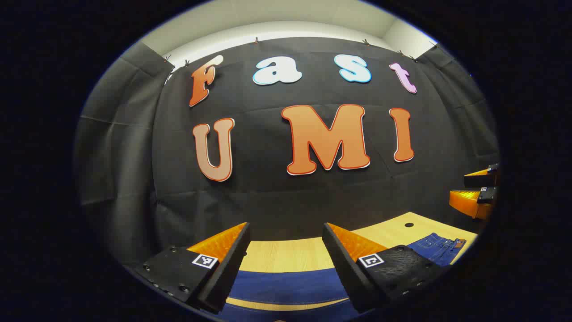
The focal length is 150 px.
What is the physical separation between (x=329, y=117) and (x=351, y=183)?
34.5 cm

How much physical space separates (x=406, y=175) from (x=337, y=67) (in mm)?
683

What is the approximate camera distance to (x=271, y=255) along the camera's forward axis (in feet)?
1.85

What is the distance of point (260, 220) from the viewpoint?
663 mm

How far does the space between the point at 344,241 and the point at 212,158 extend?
68.7 centimetres

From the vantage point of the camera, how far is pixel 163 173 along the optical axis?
0.58 m

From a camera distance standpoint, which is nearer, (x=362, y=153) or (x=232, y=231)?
(x=232, y=231)

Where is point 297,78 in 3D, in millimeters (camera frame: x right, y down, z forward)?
(49, -441, 536)

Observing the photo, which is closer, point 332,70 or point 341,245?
point 341,245

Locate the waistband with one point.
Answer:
(453, 243)

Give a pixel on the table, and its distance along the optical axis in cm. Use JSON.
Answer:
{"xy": [286, 255], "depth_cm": 56.0}

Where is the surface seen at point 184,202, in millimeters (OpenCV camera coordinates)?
(-583, 244, 644)

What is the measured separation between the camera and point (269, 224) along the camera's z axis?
66.4 cm

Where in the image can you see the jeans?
(286, 286)

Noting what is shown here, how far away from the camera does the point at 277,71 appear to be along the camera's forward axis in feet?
1.76

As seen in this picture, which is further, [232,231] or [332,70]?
[332,70]

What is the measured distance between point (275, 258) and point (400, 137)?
33.18 inches

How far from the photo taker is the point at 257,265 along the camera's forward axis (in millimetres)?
471

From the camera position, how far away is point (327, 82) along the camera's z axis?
538 mm

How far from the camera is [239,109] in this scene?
58.8cm
